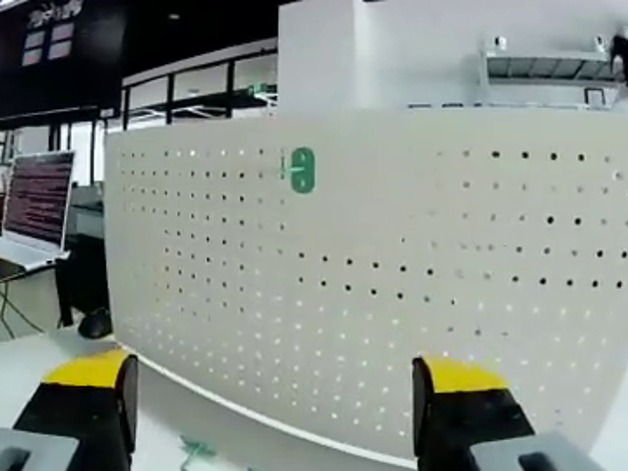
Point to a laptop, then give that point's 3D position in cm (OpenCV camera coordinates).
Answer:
[40,204], at (-66.2, -5.7, 71.8)

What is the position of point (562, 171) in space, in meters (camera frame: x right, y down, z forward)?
(0.208, -0.044, 0.251)

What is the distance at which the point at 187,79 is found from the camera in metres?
4.254

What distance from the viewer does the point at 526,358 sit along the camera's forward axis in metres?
0.284

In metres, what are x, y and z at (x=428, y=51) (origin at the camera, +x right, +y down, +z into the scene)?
(0.940, -1.396, 2.524)

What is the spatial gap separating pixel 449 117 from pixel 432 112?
0.053 feet

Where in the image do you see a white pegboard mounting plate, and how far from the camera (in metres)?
(421,265), 0.319 metres

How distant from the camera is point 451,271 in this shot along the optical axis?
308mm

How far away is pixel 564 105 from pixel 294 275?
8.978 ft

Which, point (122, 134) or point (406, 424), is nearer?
point (406, 424)

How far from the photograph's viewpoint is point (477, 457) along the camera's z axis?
0.200 ft

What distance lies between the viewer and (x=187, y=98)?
4.290 metres

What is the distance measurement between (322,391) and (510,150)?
30.6cm

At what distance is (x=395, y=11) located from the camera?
101.64 inches

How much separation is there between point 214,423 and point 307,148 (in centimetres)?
35.1

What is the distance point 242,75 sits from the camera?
3.852 m

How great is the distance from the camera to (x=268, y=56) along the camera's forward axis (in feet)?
11.903

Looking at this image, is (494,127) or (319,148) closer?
(494,127)

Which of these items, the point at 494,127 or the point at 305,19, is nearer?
the point at 494,127
